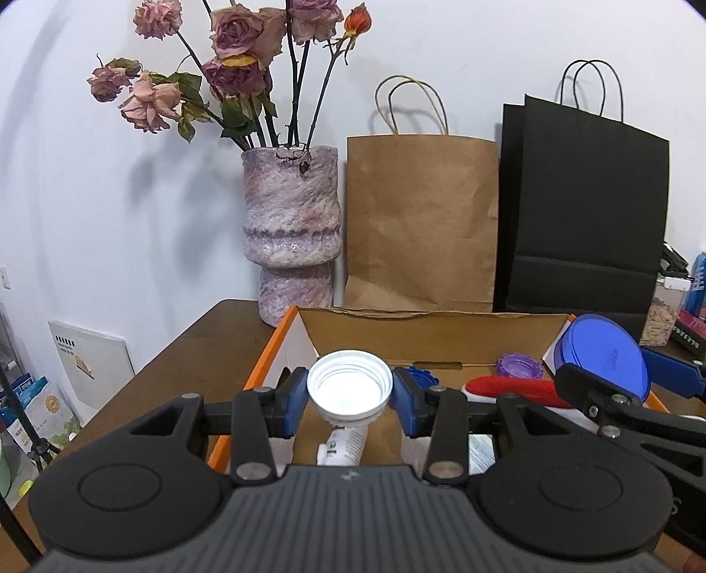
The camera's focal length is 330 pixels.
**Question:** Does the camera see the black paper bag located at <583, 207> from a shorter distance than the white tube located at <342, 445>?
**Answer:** nope

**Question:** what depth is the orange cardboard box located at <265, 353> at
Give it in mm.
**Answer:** 258 mm

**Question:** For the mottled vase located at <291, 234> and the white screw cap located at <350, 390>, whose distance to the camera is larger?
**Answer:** the mottled vase

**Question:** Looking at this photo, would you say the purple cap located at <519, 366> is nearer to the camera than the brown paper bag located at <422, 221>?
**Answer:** yep

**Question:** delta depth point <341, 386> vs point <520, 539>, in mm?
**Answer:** 103 mm

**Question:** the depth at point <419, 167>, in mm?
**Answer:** 395 mm

